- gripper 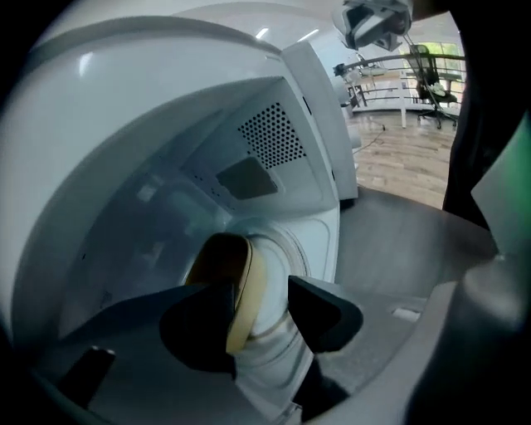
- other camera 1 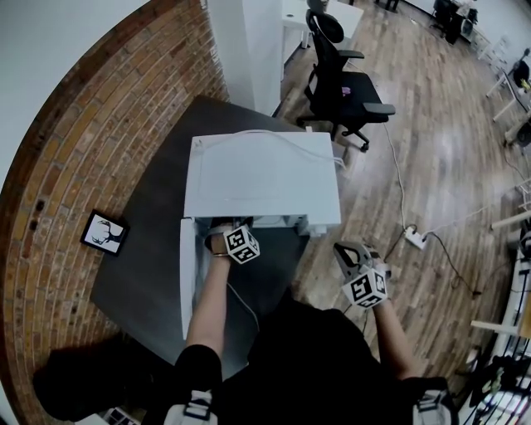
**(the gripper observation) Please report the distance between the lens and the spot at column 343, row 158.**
15.3 centimeters

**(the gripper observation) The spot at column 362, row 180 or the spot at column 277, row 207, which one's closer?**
the spot at column 277, row 207

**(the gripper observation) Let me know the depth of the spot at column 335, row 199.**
17.1 centimeters

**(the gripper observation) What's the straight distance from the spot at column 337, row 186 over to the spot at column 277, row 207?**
11.1 centimeters

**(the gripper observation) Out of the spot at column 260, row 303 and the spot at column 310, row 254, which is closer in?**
the spot at column 260, row 303

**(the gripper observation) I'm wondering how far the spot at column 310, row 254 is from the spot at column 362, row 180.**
133.0 centimeters

